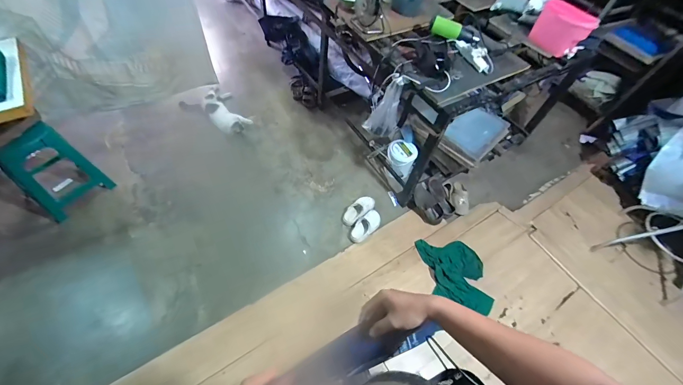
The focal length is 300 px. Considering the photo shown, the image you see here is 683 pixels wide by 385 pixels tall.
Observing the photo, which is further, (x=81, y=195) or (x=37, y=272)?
(x=81, y=195)

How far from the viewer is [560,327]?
65.11 inches

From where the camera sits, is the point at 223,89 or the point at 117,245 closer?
the point at 117,245

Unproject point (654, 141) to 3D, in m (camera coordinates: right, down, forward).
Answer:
(2.037, -0.329, 1.953)

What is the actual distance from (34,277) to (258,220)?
1199 millimetres

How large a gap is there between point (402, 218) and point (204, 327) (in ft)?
4.238

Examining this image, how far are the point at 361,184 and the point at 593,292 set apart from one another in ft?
5.048

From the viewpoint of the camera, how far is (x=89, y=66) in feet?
5.509

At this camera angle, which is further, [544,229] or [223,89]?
[223,89]

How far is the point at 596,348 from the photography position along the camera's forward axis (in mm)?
1640

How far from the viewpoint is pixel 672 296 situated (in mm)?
1919

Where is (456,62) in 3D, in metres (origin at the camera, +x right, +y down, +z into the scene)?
(0.570, -0.646, 1.493)

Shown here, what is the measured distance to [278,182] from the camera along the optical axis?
83.51 inches

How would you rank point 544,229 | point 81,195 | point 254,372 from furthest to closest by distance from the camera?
point 544,229 → point 81,195 → point 254,372

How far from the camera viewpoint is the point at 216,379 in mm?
1396

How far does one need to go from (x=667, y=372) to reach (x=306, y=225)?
212.4 cm

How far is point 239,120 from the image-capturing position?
2.195 meters

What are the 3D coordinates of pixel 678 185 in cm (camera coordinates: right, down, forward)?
(207.5, -4.4, 184.9)

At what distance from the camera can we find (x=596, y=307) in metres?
1.761

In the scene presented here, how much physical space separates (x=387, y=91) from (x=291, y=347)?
131.1cm

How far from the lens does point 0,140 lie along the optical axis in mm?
1432

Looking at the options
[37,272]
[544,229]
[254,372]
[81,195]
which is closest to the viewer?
[254,372]

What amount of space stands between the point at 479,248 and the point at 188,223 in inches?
71.75
